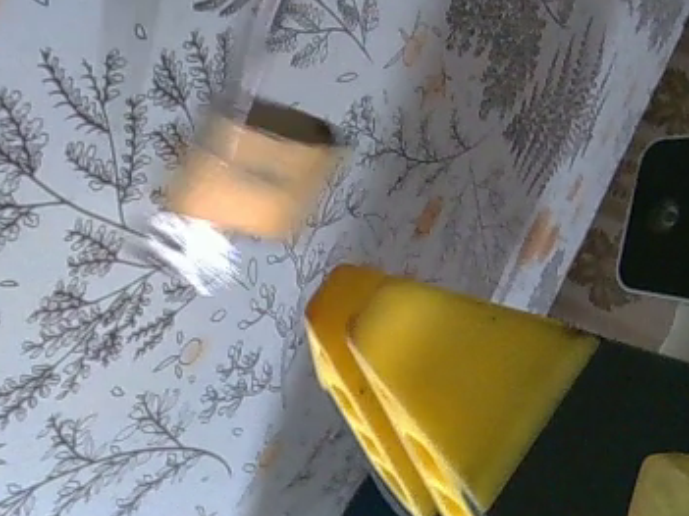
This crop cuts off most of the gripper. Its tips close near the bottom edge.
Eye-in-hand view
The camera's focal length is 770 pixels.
gripper tip distance to the silvery key at <197, 250>: 11.9 cm
